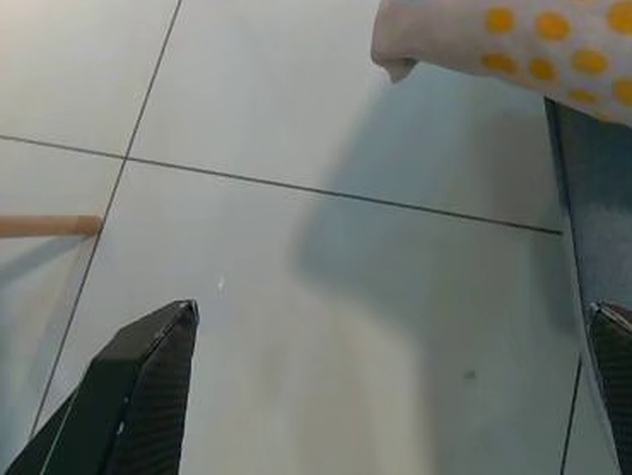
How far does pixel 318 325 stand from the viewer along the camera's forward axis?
30.06 inches

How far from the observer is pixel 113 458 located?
76 mm

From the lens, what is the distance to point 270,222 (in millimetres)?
813

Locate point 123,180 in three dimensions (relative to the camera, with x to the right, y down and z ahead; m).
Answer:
(-0.238, -0.072, 0.878)

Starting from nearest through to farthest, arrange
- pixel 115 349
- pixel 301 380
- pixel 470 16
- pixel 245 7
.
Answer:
pixel 115 349 → pixel 470 16 → pixel 301 380 → pixel 245 7

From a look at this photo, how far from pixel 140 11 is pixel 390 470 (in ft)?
2.185

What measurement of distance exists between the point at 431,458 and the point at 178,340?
641 millimetres

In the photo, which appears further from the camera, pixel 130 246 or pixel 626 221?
pixel 130 246

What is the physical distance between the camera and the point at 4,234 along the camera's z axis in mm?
750

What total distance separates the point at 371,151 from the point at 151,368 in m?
0.728

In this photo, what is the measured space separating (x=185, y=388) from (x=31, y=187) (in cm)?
87.9

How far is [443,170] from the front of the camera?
2.553 ft

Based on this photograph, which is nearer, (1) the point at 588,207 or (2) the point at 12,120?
(1) the point at 588,207

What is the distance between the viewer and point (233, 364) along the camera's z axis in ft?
2.552

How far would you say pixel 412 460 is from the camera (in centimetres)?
69.8

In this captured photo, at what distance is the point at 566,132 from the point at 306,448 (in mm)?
463

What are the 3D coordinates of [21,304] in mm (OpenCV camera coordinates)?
(-363, 84, 872)

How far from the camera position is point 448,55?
14.65 inches

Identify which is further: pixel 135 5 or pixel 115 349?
pixel 135 5

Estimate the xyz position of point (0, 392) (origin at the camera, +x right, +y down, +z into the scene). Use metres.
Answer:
(-0.378, 0.187, 0.847)

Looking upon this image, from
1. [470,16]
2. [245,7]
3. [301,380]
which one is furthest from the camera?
[245,7]

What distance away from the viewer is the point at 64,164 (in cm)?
90.6

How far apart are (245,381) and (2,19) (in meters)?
0.634
